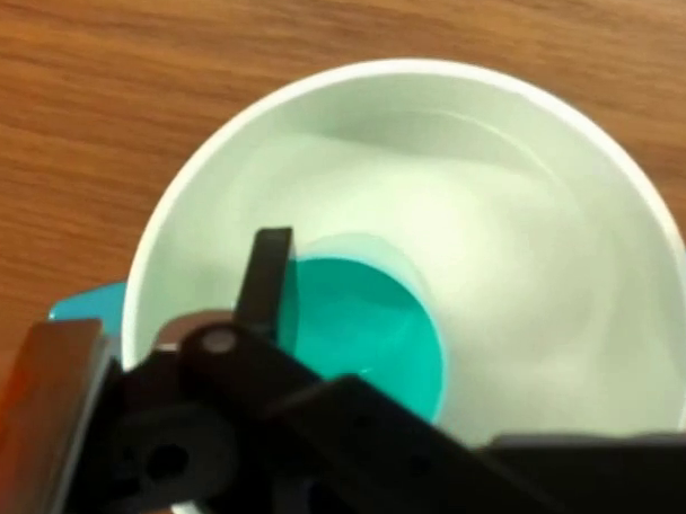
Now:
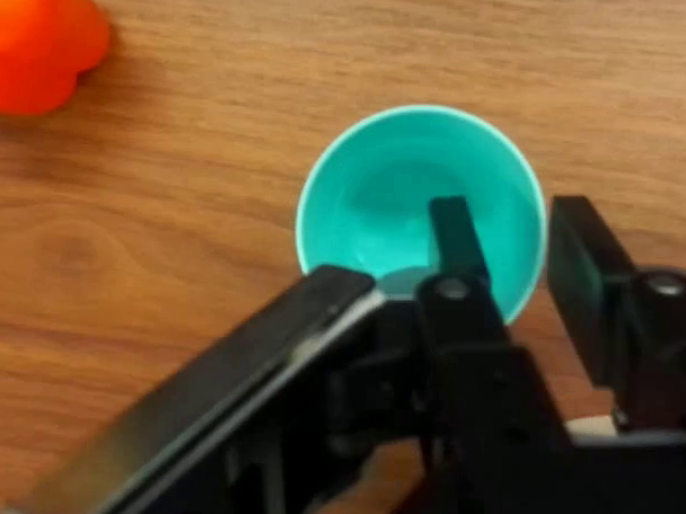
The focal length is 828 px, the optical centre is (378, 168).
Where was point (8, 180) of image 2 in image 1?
out of view
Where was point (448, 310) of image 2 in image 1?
on the gripper
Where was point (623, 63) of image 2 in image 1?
out of view
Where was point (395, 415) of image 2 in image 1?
on the gripper
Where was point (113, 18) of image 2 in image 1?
out of view
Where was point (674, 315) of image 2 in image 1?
on the gripper
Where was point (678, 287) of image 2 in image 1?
on the gripper
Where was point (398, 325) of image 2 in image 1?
on the gripper
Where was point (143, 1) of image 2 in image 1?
out of view
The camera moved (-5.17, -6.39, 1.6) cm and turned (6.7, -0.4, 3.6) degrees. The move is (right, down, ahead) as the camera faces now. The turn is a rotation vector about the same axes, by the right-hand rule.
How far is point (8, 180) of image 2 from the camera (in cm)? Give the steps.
Same point in image 1: out of view, so can't triangulate
Estimated depth ≈ 24.2 cm
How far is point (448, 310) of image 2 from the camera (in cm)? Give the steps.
Same point in image 1: it moves with the camera, so can't triangulate
Estimated depth ≈ 12.2 cm
